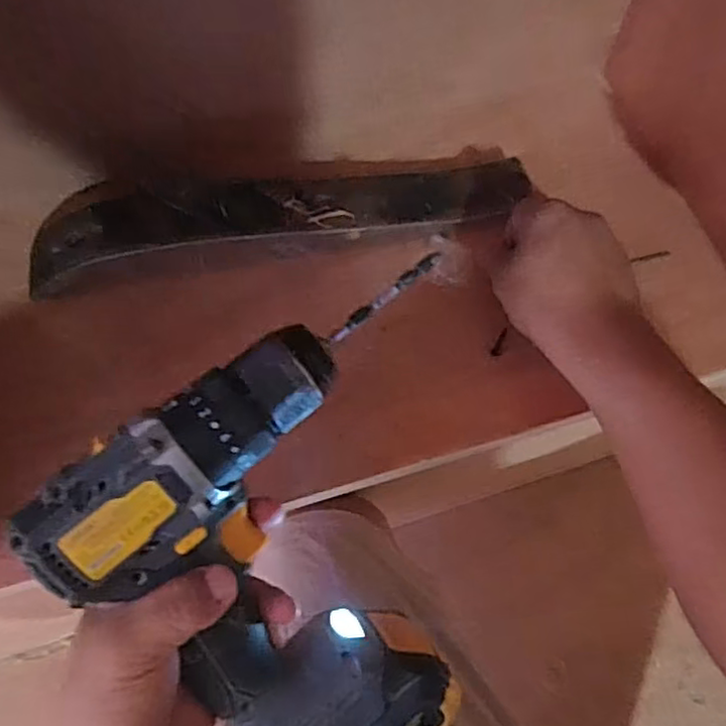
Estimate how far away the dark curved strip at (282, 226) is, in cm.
48.3
